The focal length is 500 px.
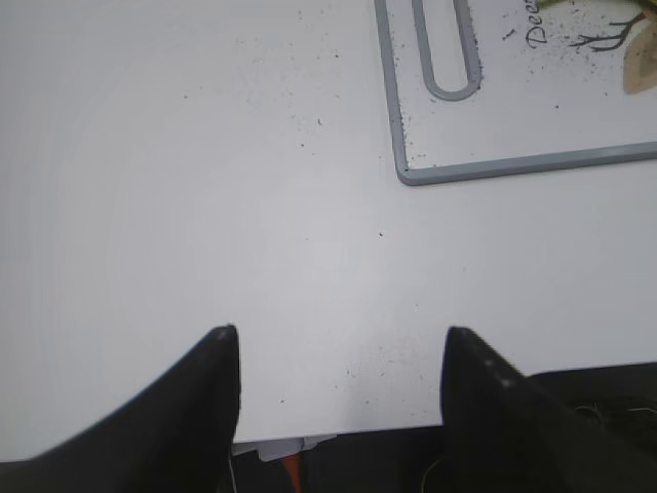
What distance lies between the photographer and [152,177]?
0.372 metres

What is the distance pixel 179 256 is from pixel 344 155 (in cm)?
13.6

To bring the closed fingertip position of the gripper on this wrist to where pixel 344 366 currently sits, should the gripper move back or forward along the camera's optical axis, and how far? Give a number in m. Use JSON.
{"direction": "forward", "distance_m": 0.199}

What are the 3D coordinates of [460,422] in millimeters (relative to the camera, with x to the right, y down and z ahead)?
(27, 40, 105)

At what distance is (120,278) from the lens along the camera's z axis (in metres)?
0.351

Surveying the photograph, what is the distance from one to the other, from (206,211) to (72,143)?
0.123 m

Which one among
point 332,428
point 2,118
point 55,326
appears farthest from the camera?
point 2,118

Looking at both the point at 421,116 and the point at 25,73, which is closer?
the point at 421,116

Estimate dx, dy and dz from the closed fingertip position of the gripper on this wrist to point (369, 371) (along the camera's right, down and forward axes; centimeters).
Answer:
(2.1, 5.5, 19.7)

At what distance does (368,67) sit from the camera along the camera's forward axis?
0.380 m

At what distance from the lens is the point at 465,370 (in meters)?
0.101

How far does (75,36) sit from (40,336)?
242 millimetres

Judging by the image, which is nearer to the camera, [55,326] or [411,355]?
[411,355]

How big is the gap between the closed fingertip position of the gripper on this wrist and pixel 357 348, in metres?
0.206

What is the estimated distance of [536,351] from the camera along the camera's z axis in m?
0.310

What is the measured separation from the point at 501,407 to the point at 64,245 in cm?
35.5

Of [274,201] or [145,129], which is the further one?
[145,129]

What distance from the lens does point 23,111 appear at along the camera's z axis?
0.400 meters

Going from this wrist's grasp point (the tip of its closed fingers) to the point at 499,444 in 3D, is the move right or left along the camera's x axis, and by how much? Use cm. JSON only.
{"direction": "right", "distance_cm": 2.6}

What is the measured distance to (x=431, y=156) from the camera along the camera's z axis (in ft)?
1.140

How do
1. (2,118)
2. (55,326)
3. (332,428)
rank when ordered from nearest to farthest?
(332,428) → (55,326) → (2,118)

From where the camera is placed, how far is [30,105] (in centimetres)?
40.1

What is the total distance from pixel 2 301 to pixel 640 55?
0.476 m

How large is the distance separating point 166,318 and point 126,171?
0.384 ft

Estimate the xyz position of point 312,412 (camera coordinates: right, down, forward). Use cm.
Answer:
(-1.2, 11.2, 31.3)

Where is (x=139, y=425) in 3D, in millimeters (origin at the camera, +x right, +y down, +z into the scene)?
(-29, 29, 77)

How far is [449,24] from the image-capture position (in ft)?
1.251
